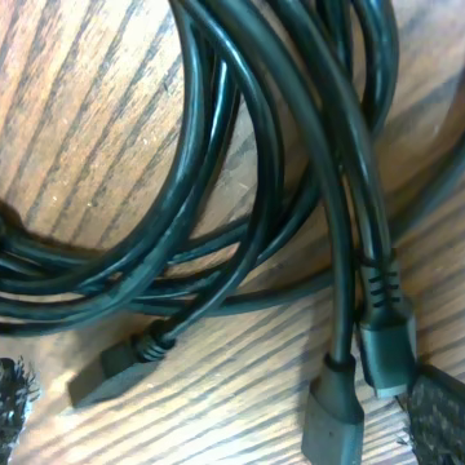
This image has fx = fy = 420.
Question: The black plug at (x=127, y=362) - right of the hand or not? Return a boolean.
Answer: False

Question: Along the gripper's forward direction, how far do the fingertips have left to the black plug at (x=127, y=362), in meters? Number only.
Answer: 0.019

